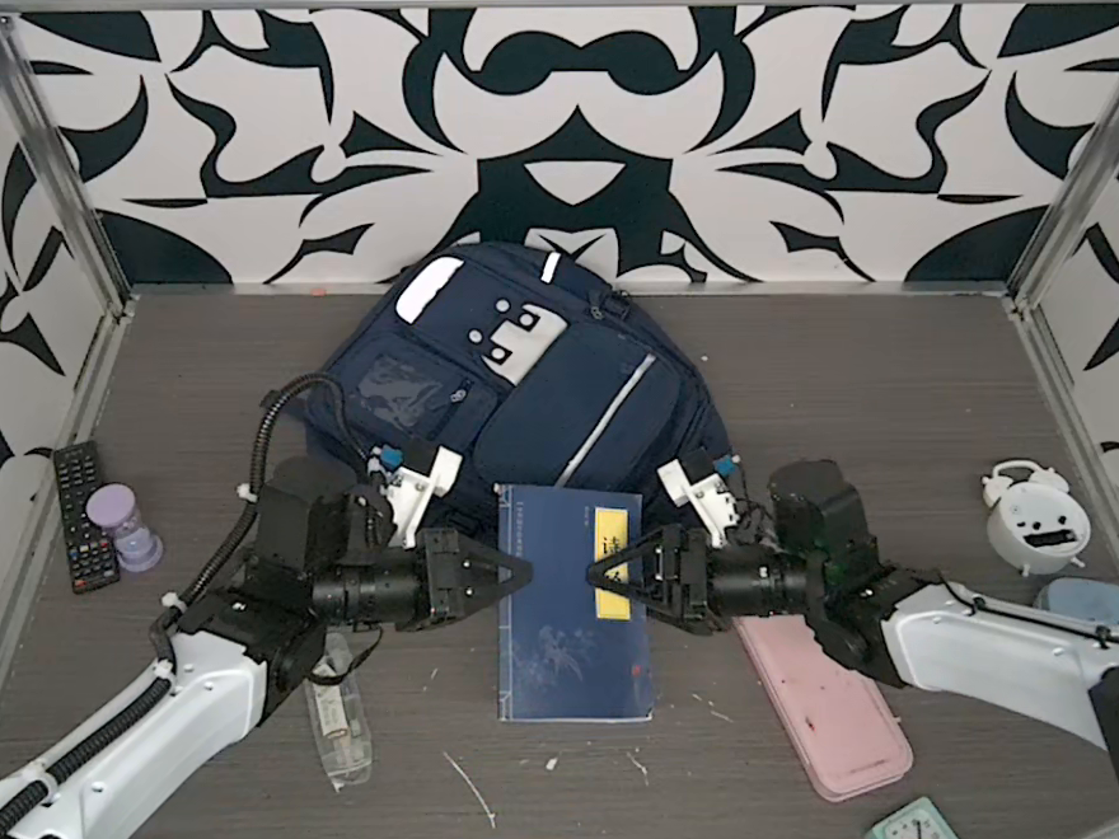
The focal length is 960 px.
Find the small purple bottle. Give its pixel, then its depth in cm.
(112, 506), 92.3 cm
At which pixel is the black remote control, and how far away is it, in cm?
(90, 549), 98.4 cm
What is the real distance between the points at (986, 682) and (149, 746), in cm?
49.0
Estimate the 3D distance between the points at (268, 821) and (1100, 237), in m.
1.110
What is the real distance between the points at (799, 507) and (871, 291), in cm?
66.8
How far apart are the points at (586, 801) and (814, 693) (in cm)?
22.9
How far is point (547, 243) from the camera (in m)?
1.232
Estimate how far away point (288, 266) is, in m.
1.262
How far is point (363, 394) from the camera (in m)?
1.049
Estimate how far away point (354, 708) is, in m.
0.890
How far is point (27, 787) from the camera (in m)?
0.452
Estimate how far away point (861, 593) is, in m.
0.702
